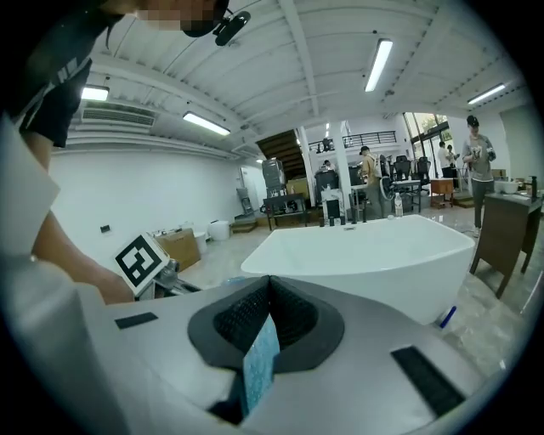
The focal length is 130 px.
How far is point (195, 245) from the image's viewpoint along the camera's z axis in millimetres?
2232

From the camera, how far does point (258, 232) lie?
3.499m

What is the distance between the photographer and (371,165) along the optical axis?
6.516 feet

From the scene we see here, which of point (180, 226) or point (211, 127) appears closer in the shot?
point (211, 127)

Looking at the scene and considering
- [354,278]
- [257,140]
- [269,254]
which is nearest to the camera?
[354,278]

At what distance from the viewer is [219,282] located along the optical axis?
1.499 metres

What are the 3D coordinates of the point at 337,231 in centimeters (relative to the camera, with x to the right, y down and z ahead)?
(55.6, 13.8, 102.2)

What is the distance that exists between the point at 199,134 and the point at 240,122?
1.234m

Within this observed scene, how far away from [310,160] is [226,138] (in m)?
2.654

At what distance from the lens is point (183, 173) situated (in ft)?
9.394

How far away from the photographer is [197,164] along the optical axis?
327.5 cm

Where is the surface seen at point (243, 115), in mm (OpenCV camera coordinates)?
(-652, -2309, 2472)

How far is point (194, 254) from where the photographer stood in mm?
2173

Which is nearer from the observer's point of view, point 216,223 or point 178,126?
point 178,126

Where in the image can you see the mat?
(259, 364)

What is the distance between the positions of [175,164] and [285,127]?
303.4 centimetres

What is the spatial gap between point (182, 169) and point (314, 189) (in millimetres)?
3647

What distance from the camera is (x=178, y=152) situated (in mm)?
2589
